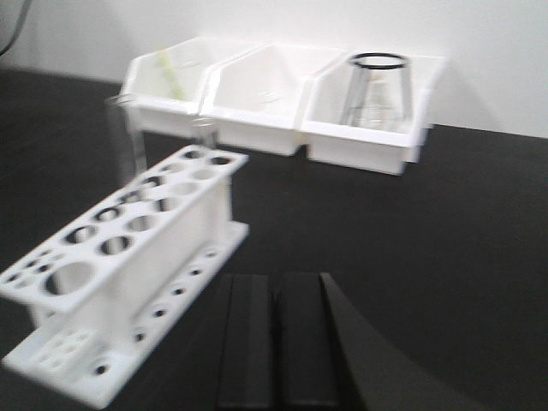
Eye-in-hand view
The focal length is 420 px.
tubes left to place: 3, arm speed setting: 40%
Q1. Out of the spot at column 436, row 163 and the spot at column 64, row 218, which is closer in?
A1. spot at column 64, row 218

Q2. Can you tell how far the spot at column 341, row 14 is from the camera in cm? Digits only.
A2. 72.5

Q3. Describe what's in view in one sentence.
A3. A white rack with round holes, holding a couple of clear tubes, sits on a black surface, with three white bins behind it, one containing a clear container with a dark rim, and dark gripper fingers at the bottom edge.

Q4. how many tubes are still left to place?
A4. 3 tubes

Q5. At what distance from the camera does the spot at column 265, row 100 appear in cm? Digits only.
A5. 76.3

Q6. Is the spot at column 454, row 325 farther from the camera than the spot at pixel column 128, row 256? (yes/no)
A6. yes

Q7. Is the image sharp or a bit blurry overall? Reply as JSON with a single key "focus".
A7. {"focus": "a bit blurry"}

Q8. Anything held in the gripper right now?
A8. No, nothing visible

